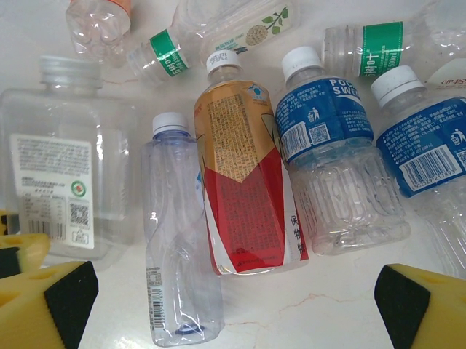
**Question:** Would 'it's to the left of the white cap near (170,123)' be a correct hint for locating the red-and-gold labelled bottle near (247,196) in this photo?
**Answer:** No.

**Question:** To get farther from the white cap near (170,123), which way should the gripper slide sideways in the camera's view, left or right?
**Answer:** Right.

